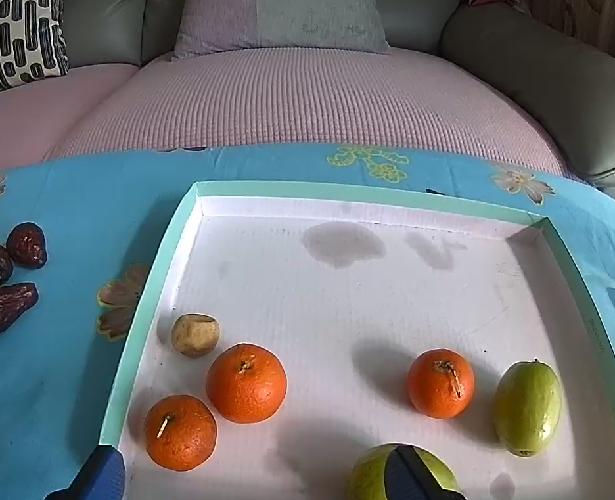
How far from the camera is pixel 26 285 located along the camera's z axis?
0.24 meters

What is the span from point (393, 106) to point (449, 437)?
42.4 centimetres

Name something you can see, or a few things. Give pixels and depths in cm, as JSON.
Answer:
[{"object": "teal-rimmed white tray", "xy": [149, 314], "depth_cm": 21.1}]

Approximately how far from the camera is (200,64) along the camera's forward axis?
25.05 inches

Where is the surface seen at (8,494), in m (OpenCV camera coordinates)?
(-0.157, 0.121, 0.139)

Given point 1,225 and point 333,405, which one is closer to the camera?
point 333,405

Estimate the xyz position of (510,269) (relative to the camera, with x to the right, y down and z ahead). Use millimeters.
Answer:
(159, 7, 288)

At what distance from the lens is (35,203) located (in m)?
0.33

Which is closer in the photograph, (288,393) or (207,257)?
(288,393)

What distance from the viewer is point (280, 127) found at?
0.46 meters

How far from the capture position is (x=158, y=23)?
2.683ft

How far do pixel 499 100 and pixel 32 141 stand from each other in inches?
28.56

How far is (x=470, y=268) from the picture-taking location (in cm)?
28.4

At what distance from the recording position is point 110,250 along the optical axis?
11.26 inches

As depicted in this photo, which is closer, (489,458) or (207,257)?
(489,458)

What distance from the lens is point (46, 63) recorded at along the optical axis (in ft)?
2.25

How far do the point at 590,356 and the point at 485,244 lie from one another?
0.400 ft

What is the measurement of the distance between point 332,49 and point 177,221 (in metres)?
0.58
